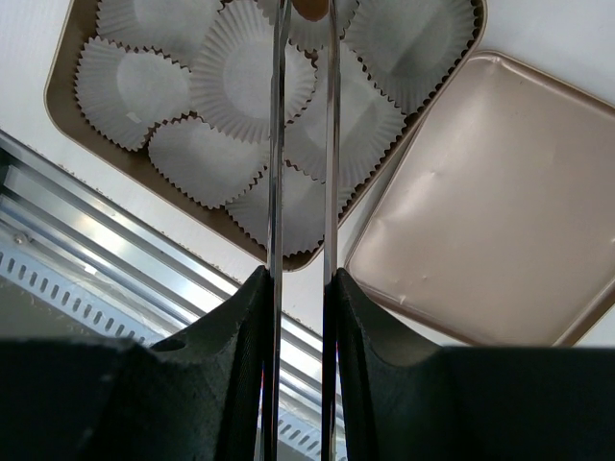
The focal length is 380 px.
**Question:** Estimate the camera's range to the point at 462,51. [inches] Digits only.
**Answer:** 7.6

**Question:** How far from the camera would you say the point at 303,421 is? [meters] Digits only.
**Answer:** 0.359

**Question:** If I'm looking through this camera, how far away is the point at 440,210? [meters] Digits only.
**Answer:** 0.261

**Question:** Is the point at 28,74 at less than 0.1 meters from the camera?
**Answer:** No.

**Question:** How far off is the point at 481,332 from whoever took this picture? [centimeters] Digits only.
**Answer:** 29.4

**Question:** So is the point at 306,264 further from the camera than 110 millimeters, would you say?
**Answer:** Yes.

